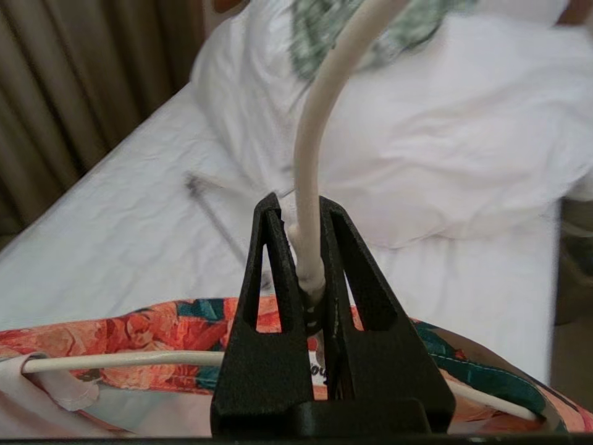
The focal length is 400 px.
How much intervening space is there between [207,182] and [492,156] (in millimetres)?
687

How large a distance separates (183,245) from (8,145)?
881 millimetres

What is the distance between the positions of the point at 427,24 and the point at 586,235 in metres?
0.883

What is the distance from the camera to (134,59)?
1.686 m

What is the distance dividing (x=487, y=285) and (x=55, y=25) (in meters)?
1.604

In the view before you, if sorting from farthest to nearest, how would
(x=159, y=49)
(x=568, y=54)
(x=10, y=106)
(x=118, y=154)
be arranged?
(x=159, y=49)
(x=10, y=106)
(x=118, y=154)
(x=568, y=54)

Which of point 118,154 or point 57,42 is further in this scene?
point 57,42

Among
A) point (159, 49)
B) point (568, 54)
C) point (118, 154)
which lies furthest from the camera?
point (159, 49)

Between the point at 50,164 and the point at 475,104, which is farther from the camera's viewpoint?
the point at 50,164

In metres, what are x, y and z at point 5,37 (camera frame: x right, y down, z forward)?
(-0.953, -0.607, 1.235)

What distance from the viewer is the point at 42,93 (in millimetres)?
1408

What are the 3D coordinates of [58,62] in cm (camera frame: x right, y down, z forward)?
(-86.8, -58.3, 138.8)

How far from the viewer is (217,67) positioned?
1.127 metres

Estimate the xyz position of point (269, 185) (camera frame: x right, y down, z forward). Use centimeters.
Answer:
(-6.9, -9.3, 99.3)

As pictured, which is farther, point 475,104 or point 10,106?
point 10,106

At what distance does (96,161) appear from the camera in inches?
65.03

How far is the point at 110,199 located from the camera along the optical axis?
1017mm

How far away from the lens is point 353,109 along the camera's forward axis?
0.860 m

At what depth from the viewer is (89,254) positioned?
2.989 ft

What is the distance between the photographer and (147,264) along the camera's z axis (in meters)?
0.908

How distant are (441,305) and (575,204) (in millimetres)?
680

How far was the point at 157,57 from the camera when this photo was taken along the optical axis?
1.774 meters

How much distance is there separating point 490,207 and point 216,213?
0.646 meters
